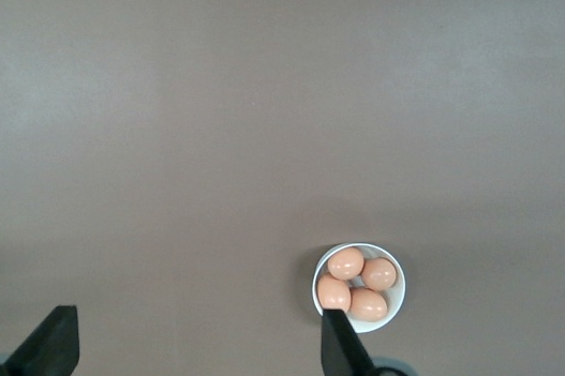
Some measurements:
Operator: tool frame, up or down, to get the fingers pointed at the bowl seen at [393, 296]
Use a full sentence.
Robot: In the tool frame, the vertical direction toward the bowl seen at [393, 296] is down.
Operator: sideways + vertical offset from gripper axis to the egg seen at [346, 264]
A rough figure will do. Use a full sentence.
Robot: In gripper coordinates, pointing the fingers straight at the egg seen at [346, 264] calls for a shift of 16 centimetres to the right and 10 centimetres down.
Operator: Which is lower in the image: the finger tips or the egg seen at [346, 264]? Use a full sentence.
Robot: The finger tips are lower in the image.
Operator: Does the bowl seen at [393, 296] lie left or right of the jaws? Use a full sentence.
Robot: The side of the gripper that the bowl seen at [393, 296] is on is the right.
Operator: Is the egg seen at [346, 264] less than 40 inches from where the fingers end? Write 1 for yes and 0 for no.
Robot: 1
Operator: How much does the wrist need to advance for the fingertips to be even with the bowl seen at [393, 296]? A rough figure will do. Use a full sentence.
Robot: The forward offset of the bowl seen at [393, 296] from the gripper's fingertips along the gripper's pointing direction is 35 centimetres.
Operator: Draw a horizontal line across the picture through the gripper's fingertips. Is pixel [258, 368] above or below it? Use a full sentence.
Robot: In the picture, pixel [258, 368] is below the gripper's fingertips.
